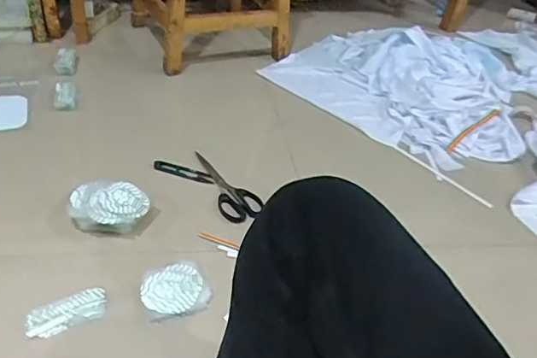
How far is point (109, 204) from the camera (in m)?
0.77
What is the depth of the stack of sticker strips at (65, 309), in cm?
67.0
